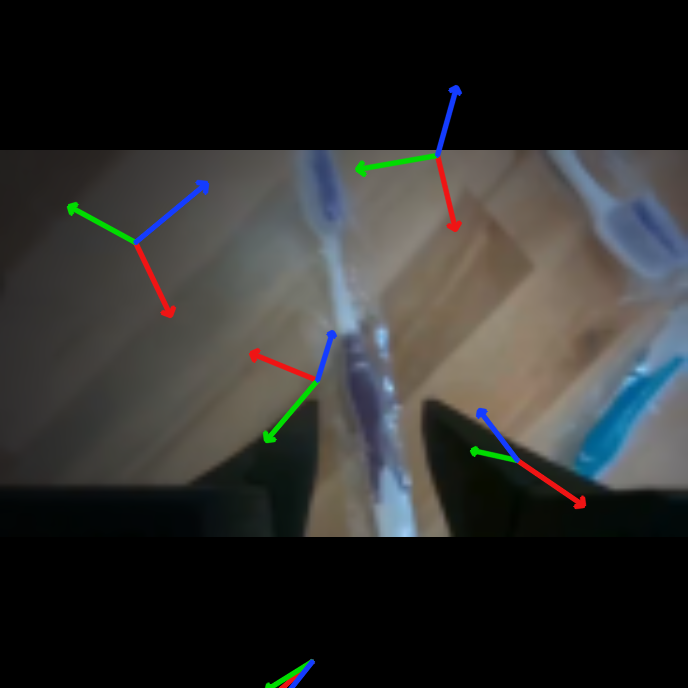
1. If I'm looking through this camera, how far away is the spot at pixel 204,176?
It's about 4.7 inches away.
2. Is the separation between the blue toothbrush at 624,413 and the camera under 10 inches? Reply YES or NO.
YES
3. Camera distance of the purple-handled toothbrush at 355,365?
It's roughly 5.0 inches from the lens.
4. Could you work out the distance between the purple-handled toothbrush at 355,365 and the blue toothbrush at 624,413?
That's roughly 4.2 inches.
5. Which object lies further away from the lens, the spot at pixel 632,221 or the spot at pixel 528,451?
The spot at pixel 632,221 is further away.
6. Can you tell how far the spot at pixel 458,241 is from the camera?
Its depth is about 5.0 inches.
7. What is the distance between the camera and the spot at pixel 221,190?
Estimated at 4.7 inches.
